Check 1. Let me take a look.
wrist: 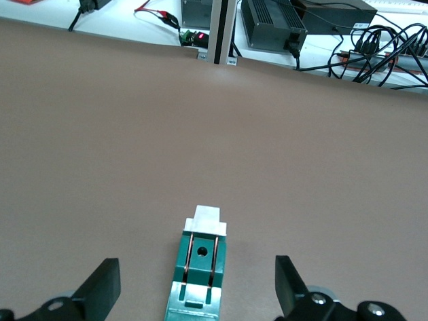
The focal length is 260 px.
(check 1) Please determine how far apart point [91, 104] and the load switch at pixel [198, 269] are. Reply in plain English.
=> The Euclidean distance from point [91, 104] to the load switch at pixel [198, 269] measures 304 millimetres.
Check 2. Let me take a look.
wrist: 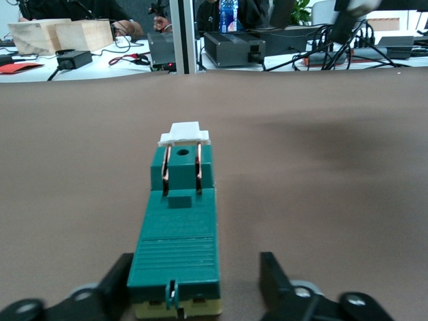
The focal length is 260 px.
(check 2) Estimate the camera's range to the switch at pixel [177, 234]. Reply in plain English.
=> The camera sees the switch at pixel [177, 234] at a depth of 139 millimetres.
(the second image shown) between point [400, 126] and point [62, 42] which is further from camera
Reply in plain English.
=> Of point [400, 126] and point [62, 42], the one sitting further away is point [62, 42].
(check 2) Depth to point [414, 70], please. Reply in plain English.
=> Relative to the camera, point [414, 70] sits at a depth of 536 millimetres.
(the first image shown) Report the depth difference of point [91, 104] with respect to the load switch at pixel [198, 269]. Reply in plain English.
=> Taking the load switch at pixel [198, 269] as the reference, point [91, 104] is farther away by 182 millimetres.
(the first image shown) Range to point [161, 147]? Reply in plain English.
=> The estimated depth of point [161, 147] from the camera is 356 millimetres.
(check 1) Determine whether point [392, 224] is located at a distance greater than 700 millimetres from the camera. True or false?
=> False
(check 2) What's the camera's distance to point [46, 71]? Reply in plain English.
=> The distance between the camera and point [46, 71] comes out to 657 millimetres.
